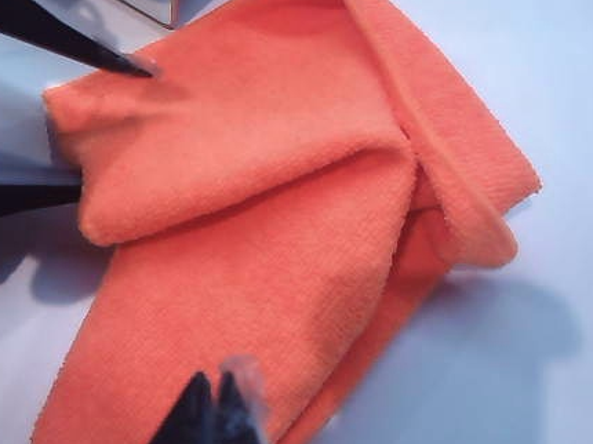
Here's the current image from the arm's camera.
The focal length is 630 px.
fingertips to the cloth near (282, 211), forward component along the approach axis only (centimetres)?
11.0 centimetres forward.
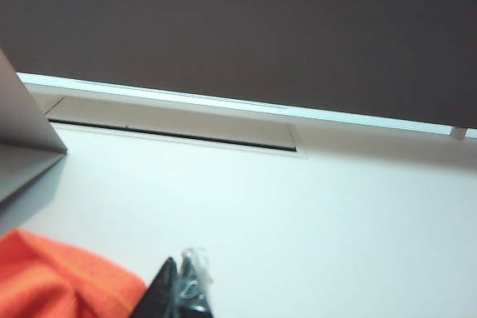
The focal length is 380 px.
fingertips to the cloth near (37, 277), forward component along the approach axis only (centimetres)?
8.1 centimetres forward.
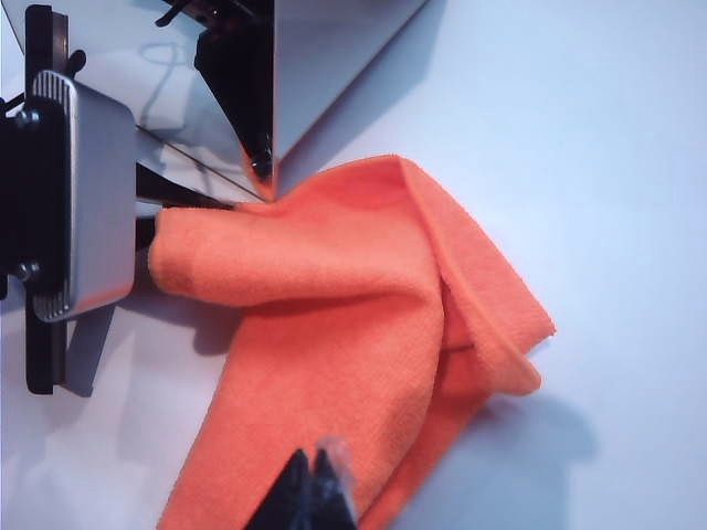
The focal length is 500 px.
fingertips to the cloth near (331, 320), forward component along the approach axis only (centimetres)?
11.9 centimetres forward.
